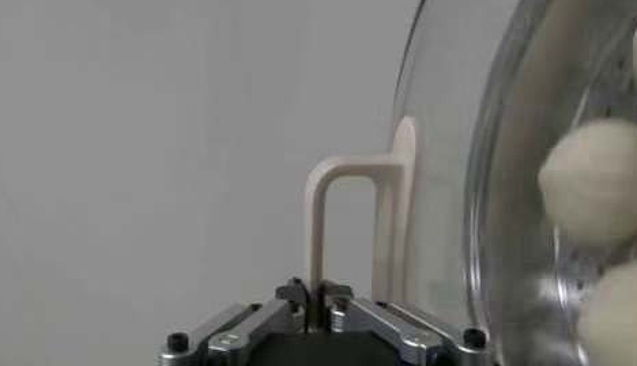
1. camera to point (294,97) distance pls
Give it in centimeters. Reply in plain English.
Point (294,97) has a depth from the camera of 56.2 centimeters.
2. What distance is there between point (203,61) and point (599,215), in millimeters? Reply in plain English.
The vector from point (203,61) to point (599,215) has a length of 447 millimeters.
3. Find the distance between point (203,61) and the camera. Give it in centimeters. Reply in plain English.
Point (203,61) has a depth from the camera of 55.3 centimeters.
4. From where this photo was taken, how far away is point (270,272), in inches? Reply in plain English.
The range from the camera to point (270,272) is 22.9 inches.
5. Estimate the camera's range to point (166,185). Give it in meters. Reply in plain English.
The distance from the camera to point (166,185) is 0.565 meters.
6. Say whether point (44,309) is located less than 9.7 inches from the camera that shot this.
No.
